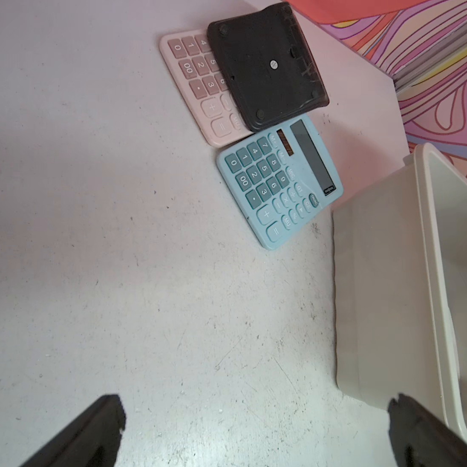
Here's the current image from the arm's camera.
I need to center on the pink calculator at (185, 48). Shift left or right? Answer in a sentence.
Measured against the claw, the pink calculator at (185, 48) lies left.
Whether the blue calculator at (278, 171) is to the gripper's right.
Yes.
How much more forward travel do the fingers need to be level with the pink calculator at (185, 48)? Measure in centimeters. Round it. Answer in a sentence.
Moving straight along its axis, the tool tip reaches the level of the pink calculator at (185, 48) after 31 centimeters.
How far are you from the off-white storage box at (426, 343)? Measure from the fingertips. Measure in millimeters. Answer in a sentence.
From the end effector fingertips to the off-white storage box at (426, 343) it is 245 millimeters.
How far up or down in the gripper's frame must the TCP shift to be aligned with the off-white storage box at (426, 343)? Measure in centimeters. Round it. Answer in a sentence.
The TCP, moving up or down in the gripper's frame to center on the off-white storage box at (426, 343), needs to go 11 centimeters down.
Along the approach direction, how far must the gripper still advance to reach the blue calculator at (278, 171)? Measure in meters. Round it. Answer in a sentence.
Moving straight along its axis, the tool tip reaches the level of the blue calculator at (278, 171) after 0.29 meters.
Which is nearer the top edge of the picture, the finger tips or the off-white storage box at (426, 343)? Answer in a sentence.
The off-white storage box at (426, 343) is nearer the top of the picture than the finger tips.
